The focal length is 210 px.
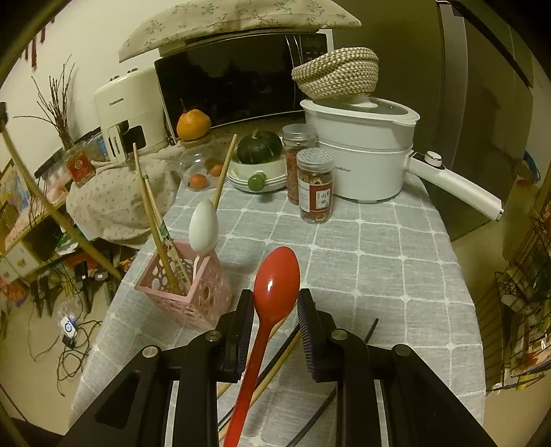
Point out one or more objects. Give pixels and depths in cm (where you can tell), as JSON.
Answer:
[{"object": "woven basket", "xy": [337, 74], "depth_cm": 25.7}, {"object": "white bowl", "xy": [256, 178], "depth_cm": 36.2}, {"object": "green squash", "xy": [259, 147], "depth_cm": 40.0}, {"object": "microwave", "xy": [234, 78], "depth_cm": 40.0}, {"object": "pink perforated utensil holder", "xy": [185, 289]}, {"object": "red spoon", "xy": [271, 292], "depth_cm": 11.2}]

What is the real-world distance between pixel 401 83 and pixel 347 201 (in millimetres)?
415

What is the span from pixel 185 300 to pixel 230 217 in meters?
0.246

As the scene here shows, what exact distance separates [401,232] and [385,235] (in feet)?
0.103

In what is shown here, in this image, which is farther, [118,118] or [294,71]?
[118,118]

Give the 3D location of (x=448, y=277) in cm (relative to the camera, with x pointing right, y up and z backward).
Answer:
(26.4, -5.4, -24.4)

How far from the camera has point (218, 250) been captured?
1.127ft

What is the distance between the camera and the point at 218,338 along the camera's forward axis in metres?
0.076

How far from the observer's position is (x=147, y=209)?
20.7 centimetres

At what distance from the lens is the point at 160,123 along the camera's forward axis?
0.503 meters

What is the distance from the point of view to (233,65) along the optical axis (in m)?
0.373

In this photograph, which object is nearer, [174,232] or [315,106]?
[315,106]

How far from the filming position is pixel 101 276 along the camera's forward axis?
60.4 centimetres

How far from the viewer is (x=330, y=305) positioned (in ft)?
0.845

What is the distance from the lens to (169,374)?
0.199 ft

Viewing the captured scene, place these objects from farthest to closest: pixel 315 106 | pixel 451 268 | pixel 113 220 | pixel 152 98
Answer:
1. pixel 113 220
2. pixel 152 98
3. pixel 315 106
4. pixel 451 268

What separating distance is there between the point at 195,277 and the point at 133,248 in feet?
2.186

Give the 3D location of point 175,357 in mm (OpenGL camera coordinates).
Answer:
(-39, -44, -66)
